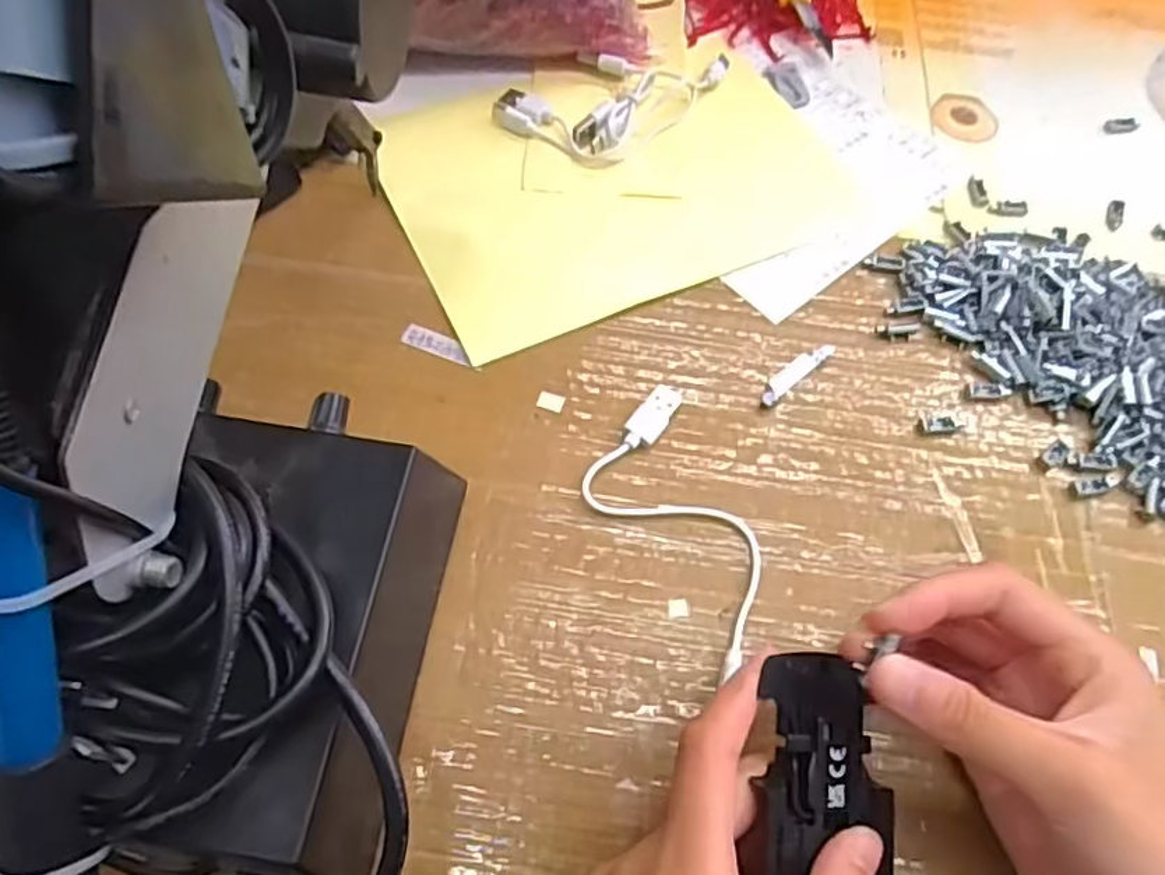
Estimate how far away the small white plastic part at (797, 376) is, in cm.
34.2
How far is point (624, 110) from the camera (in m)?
0.412
